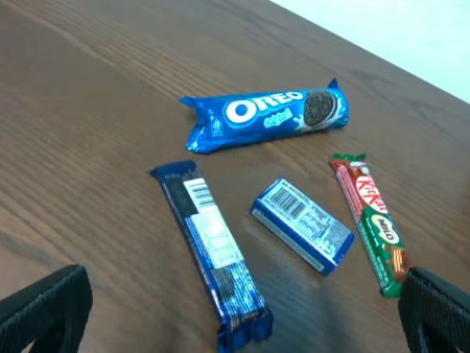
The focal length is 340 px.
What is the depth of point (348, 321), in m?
0.239
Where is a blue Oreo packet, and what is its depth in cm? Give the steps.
Pixel: (248, 118)
Opposite edges: (263, 92), (269, 139)
Apparent size = sqrt((269 - 263)^2 + (139 - 92)^2) = 47 px
Real size: about 4.3 cm
Distance = focal length * real size / apparent size = 340 * 4.3 / 47 = 31.1 cm
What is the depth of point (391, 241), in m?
0.272
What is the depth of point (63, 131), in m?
0.275
